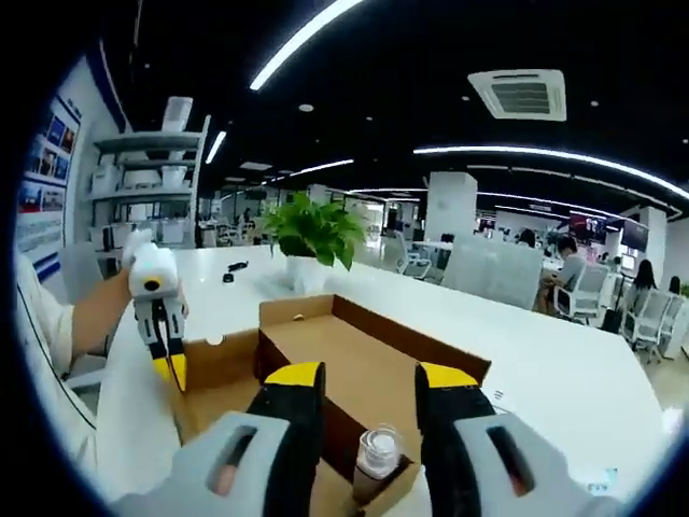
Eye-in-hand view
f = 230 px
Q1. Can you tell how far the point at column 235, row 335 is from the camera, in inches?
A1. Looks like 11.3 inches.

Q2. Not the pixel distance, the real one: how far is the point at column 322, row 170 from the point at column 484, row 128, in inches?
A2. They're about 149.9 inches apart.

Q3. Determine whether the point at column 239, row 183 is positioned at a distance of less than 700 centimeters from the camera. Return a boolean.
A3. true

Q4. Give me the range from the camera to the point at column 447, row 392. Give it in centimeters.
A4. Roughly 7.7 centimeters.

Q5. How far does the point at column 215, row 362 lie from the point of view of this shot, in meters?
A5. About 0.263 meters from the camera.

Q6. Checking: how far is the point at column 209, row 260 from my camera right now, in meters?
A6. It's roughly 1.059 meters from the lens.

